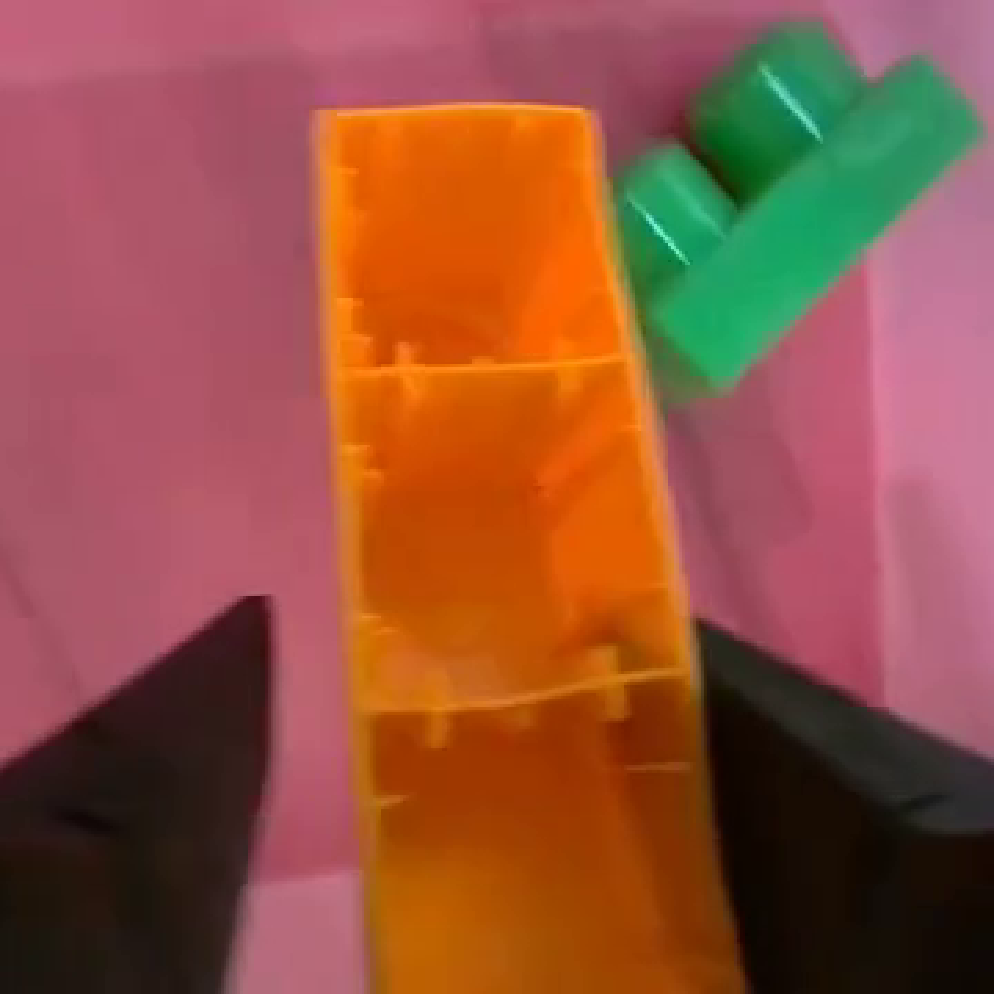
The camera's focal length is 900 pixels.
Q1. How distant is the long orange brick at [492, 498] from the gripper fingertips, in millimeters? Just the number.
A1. 18

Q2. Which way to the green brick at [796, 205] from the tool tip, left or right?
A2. right

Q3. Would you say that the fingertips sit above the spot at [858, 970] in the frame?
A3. yes

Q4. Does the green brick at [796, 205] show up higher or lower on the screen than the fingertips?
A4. higher

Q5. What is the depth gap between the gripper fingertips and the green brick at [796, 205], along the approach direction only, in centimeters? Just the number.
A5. 6.4

